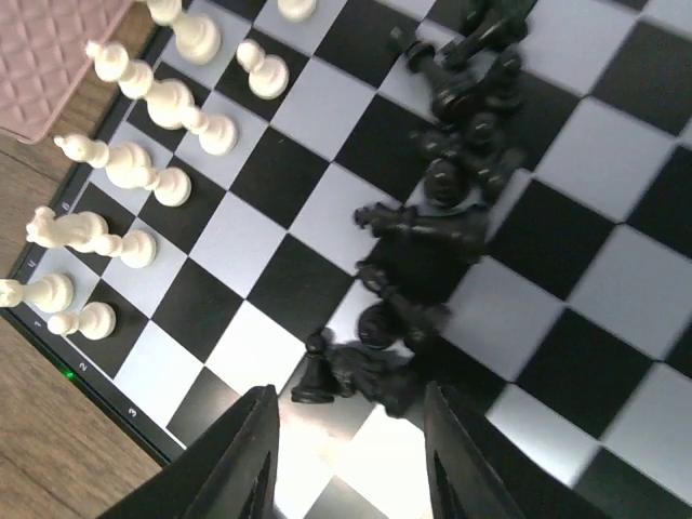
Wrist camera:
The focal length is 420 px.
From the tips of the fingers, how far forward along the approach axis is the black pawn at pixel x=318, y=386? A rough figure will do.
5 centimeters
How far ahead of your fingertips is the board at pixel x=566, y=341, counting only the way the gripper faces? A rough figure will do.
4 centimeters
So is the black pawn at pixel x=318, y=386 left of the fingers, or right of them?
left
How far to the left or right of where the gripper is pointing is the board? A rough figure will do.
right: 7 centimeters
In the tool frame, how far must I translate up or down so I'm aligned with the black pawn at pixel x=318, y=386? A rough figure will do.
down: 4 centimeters
